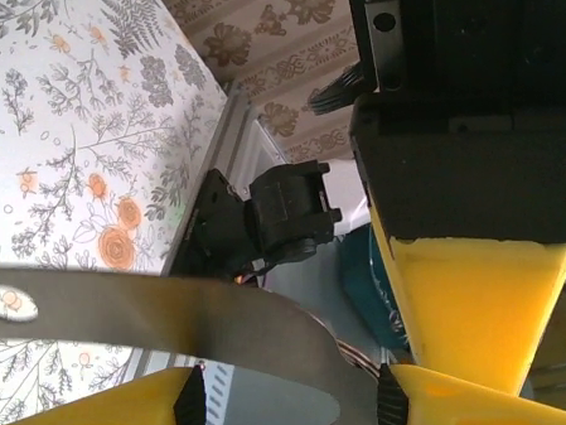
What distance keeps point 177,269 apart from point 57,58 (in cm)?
21.4

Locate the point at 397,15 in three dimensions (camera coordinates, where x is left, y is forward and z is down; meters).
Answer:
(-0.030, 0.127, -0.051)

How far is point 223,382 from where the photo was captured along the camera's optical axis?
48.2 centimetres

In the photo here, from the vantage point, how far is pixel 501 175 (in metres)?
0.11

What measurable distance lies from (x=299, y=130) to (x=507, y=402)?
0.74 meters

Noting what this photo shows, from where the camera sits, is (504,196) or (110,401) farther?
(504,196)

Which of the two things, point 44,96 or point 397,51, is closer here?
point 397,51

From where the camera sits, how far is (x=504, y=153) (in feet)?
0.37

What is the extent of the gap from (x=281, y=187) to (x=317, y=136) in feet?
1.20

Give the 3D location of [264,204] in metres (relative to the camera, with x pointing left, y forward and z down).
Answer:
(0.018, 0.456, -0.007)

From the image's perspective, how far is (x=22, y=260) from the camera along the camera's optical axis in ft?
1.08

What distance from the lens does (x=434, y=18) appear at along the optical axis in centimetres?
12.0

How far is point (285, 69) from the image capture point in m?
0.72

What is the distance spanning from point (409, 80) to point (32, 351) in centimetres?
29.4

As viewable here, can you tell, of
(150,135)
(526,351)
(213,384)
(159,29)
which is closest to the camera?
(526,351)

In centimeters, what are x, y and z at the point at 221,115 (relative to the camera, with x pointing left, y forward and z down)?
(8.3, 66.3, -13.1)

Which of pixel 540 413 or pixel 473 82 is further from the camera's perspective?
pixel 473 82

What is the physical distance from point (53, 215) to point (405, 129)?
1.014ft

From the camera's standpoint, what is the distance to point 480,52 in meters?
0.12

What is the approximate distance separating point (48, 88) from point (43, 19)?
69mm

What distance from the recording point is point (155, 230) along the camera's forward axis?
1.524 feet

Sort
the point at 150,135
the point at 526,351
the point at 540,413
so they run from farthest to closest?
1. the point at 150,135
2. the point at 526,351
3. the point at 540,413

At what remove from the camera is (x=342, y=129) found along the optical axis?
0.78 m
